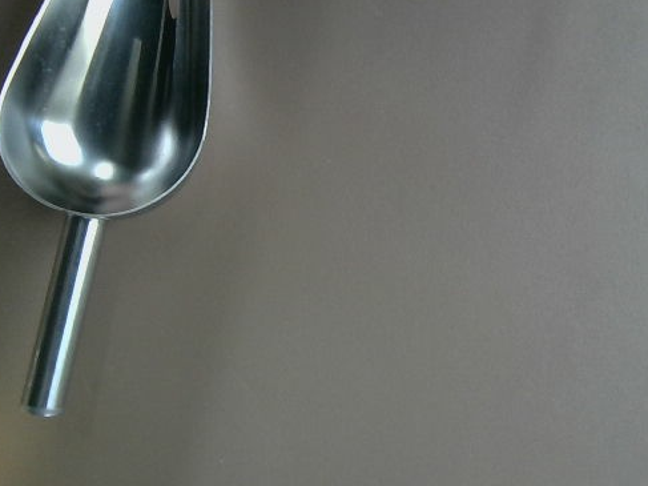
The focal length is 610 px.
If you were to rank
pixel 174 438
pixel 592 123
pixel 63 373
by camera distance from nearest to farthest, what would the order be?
pixel 63 373 < pixel 592 123 < pixel 174 438

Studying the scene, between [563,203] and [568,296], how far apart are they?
2.04 inches

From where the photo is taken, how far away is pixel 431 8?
32.3 centimetres

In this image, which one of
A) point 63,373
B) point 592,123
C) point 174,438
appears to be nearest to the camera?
point 63,373

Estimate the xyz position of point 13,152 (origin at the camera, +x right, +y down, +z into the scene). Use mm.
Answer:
(-143, -42, 293)

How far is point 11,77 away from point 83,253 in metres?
0.088

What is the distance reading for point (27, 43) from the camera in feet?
0.972

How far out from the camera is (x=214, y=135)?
33.3cm

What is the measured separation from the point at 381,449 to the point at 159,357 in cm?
13.2

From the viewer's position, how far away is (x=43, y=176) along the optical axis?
298 millimetres

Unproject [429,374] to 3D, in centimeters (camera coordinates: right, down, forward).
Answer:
(5.8, 7.3, 33.9)

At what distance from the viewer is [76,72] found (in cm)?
31.0

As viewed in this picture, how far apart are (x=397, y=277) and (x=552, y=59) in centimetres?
14.5

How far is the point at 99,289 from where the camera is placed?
0.342 meters

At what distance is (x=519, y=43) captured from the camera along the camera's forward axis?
322mm

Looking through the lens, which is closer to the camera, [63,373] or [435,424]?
[63,373]

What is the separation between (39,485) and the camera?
35.3 centimetres

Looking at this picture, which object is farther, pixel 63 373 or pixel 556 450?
pixel 556 450

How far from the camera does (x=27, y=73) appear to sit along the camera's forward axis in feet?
0.976

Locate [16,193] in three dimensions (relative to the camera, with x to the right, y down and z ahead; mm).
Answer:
(-164, -26, 339)

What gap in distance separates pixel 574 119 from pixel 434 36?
8.8 cm

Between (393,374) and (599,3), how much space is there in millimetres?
231

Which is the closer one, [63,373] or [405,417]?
[63,373]
